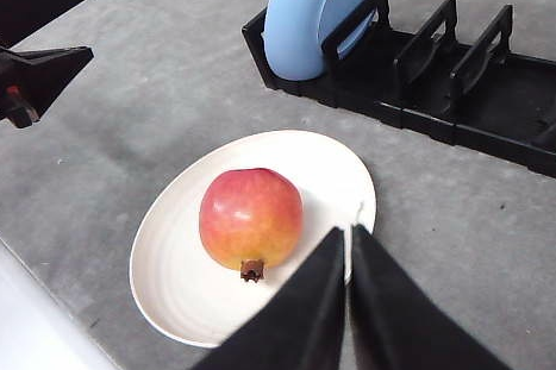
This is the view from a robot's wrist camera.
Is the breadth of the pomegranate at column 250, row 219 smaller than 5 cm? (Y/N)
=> N
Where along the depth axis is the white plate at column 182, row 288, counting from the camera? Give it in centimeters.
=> 41.4 cm, roughly.
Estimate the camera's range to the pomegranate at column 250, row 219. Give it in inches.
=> Maybe 14.9 in.
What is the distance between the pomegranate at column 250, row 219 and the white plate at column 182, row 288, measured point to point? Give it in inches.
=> About 3.6 in.
